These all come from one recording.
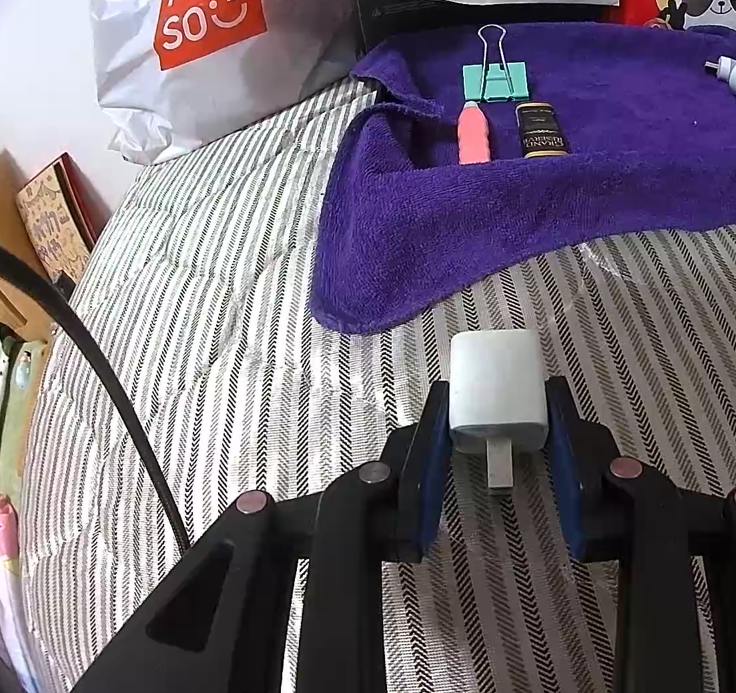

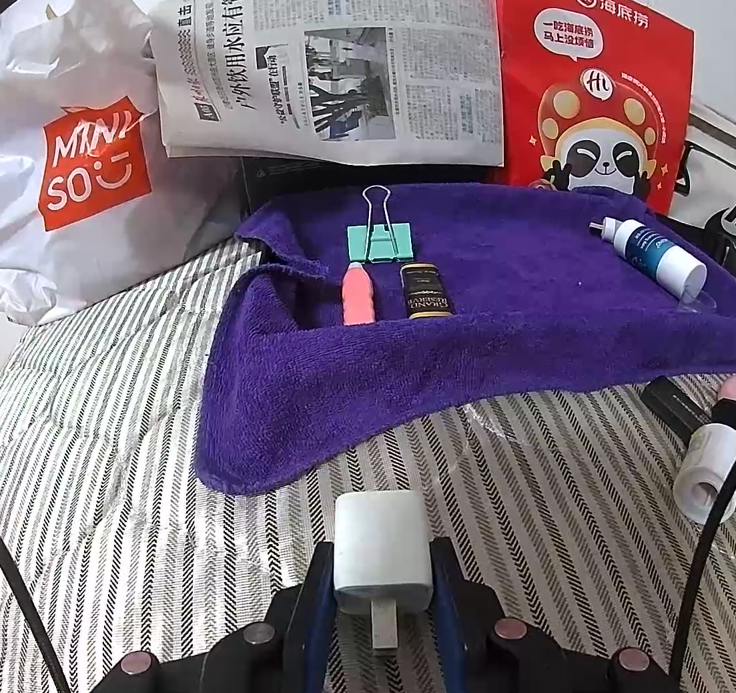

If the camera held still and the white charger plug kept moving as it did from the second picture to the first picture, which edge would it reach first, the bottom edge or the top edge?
the top edge
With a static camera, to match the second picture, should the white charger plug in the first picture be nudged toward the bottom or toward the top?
toward the bottom
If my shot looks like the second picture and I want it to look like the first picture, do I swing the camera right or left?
left
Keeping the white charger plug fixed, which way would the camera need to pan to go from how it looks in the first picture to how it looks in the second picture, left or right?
right
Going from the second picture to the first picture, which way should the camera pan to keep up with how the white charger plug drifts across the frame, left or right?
right
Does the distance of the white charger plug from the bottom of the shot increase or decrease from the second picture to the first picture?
increase
